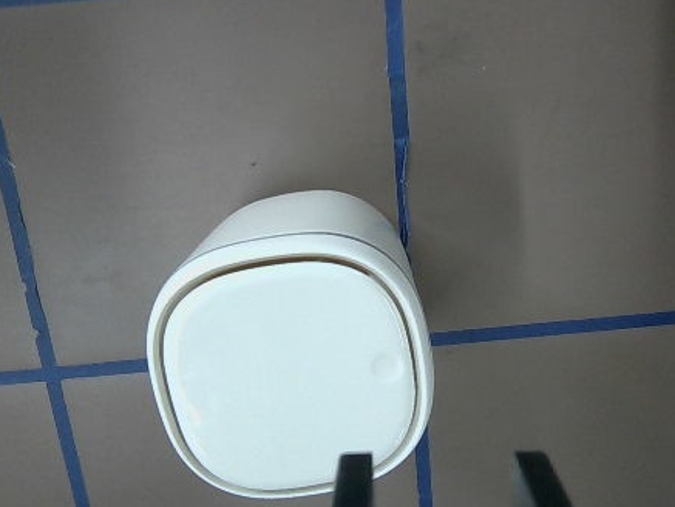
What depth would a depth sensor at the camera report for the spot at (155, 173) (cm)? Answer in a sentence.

The camera is 44.3cm from the spot at (155, 173).

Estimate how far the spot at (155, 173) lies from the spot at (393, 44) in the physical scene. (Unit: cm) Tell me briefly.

Estimated: 16.4cm.

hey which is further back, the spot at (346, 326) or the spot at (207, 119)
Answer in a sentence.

The spot at (207, 119) is more distant.

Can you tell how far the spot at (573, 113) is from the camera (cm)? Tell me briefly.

Close to 42.1cm.

